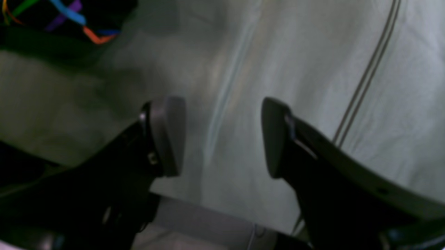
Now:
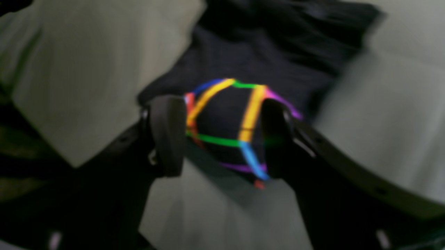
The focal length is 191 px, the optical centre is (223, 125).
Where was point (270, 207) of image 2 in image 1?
[135, 67]
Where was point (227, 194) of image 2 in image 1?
[85, 70]
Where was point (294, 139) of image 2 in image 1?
on the gripper
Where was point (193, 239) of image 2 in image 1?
[64, 127]
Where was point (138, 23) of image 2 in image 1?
out of view
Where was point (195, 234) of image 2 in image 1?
[65, 121]
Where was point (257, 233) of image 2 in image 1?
[129, 97]
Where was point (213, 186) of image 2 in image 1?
[66, 66]
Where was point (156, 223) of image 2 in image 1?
[18, 126]
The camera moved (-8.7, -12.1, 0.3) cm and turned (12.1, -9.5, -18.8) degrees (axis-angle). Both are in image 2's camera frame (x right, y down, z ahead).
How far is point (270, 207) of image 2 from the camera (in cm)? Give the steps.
In image 1: (135, 67)
Lens distortion: small
Without the rotation = (135, 67) rotated by (-12.1, 9.5, 18.8) degrees = (188, 93)
Shift in y = 93 - 207 = -114 px
Pixels from centre = 93 - 125 = -32 px
Depth = (focal length * move down - pixels from centre * move ahead) / shift = (191 * (-12.1) - (-32) * 0.3) / (-114) = (-2311.1 - (-9.6)) / (-114) = -2301.5 / (-114) = 20.2 cm
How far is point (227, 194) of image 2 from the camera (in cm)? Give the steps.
In image 1: (85, 70)
Lens distortion: small
Without the rotation = (85, 70) rotated by (-12.1, 9.5, 18.8) degrees = (149, 83)
Shift in y = 83 - 194 = -111 px
Pixels from centre = 83 - 125 = -42 px
Depth = (focal length * move down - pixels from centre * move ahead) / shift = (191 * (-12.1) - (-42) * 0.3) / (-111) = (-2311.1 - (-12.6)) / (-111) = -2298.5 / (-111) = 20.7 cm
